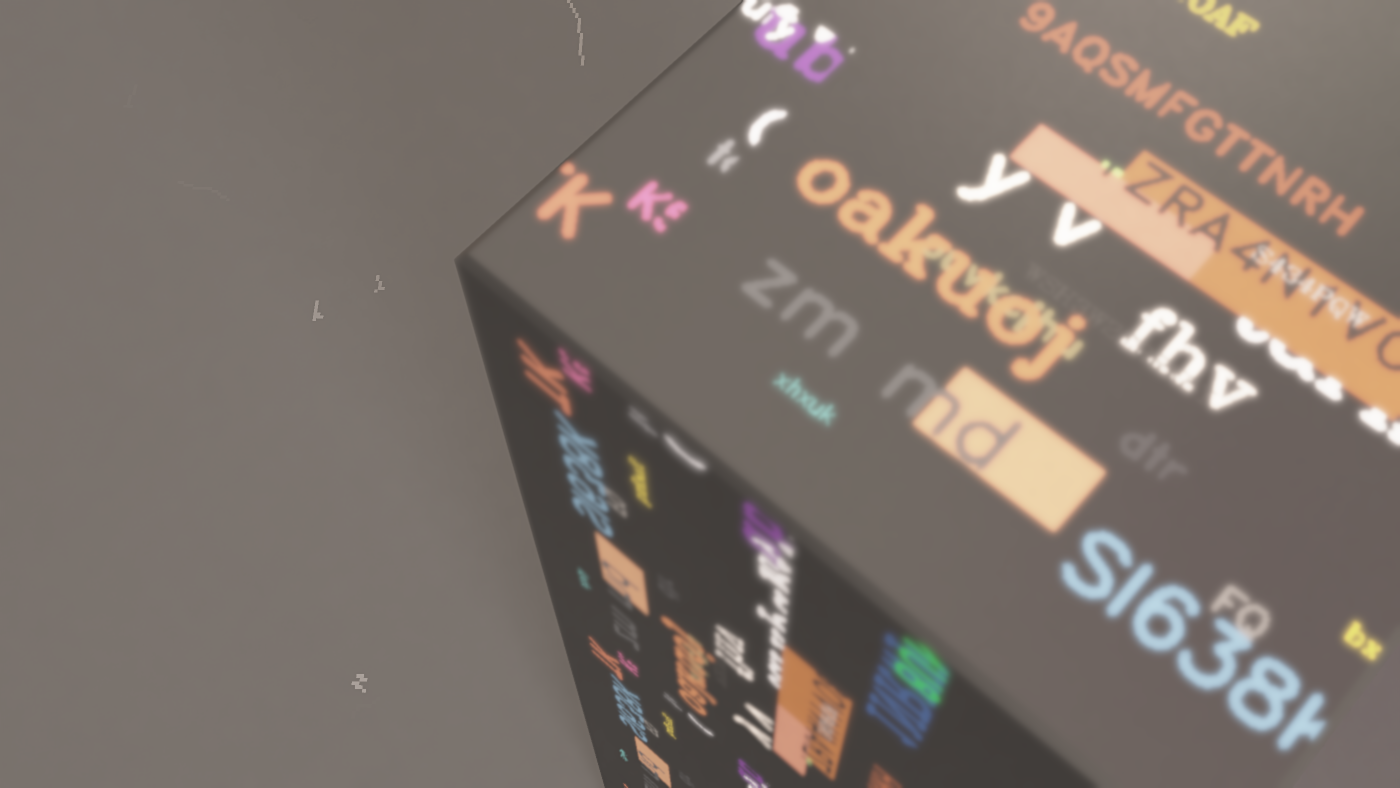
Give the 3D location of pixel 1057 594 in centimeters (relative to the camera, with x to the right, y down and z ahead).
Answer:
(2.5, 1.4, 11.5)

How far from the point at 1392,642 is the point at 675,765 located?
0.121 meters

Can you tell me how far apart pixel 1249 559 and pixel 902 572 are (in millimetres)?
24

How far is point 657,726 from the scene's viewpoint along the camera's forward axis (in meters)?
0.208

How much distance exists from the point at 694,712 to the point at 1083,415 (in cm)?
7.9

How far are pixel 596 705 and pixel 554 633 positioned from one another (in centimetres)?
9.4

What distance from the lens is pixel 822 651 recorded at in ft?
0.436

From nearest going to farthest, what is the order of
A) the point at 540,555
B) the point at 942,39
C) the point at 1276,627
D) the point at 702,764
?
1. the point at 1276,627
2. the point at 942,39
3. the point at 540,555
4. the point at 702,764

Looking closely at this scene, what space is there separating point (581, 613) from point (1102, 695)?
9.0 centimetres

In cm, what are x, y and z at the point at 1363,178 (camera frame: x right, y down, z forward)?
(5.1, -1.7, 12.9)

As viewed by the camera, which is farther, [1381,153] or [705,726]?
[705,726]

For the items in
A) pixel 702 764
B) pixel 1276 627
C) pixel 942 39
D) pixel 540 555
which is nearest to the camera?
pixel 1276 627

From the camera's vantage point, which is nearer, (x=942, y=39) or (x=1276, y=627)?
(x=1276, y=627)

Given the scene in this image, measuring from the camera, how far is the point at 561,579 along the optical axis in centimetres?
18.6

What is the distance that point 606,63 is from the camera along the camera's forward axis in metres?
0.382

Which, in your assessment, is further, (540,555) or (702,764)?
(702,764)

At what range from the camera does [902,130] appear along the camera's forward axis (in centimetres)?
13.2

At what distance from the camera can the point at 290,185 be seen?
369mm

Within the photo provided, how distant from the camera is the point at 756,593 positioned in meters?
0.135

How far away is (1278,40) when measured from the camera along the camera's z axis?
0.135 meters

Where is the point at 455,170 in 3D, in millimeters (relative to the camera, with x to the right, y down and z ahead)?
(-54, -49, 370)

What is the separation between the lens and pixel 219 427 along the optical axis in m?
0.343
